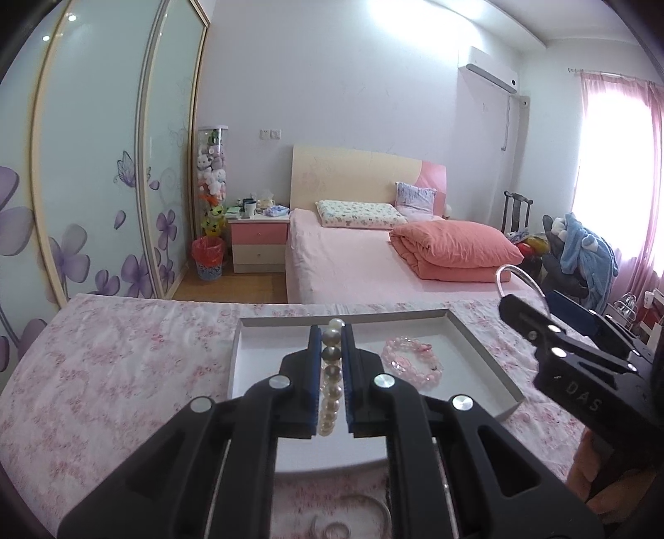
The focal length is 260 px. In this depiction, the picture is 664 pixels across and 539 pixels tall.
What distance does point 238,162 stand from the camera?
75.48 inches

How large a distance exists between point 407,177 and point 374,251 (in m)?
1.095

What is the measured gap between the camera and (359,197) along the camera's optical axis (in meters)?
2.166

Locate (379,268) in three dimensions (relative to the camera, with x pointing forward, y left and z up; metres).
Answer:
(1.302, -0.247, 0.014)

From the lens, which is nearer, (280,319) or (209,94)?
(280,319)

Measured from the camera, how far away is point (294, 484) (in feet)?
0.537

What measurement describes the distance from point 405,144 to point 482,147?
1016 millimetres

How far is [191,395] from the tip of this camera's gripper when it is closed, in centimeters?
21.4

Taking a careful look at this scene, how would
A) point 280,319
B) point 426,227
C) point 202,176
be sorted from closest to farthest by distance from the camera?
point 280,319 < point 426,227 < point 202,176

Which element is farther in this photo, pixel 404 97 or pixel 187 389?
pixel 404 97

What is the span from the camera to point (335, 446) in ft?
0.671

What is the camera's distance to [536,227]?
213.3 cm

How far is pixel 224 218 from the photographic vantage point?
1.858 m

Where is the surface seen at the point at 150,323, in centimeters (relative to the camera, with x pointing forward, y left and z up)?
(32.1, 28.3, -8.2)

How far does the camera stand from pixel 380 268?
1.303 metres

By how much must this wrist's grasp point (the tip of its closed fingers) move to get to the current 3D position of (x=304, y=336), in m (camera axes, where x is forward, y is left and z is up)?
(0.207, 0.036, -0.054)

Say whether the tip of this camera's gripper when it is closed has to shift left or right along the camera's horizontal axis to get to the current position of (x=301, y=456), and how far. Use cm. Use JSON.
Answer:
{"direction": "left", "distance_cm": 2.7}

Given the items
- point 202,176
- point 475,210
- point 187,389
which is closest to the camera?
point 187,389

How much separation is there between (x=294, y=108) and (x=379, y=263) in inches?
59.29

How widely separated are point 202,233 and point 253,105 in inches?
46.70

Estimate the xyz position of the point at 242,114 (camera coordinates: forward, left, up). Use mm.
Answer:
(1741, 740, 1303)

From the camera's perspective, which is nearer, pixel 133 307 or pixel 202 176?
pixel 133 307

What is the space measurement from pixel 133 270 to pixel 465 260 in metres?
1.762

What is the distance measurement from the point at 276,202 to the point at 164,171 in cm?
101.7

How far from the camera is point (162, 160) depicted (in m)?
1.284

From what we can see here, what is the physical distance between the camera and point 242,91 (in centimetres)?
164.9

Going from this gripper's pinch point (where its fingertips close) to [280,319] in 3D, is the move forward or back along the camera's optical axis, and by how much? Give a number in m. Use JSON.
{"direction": "forward", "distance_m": 0.202}
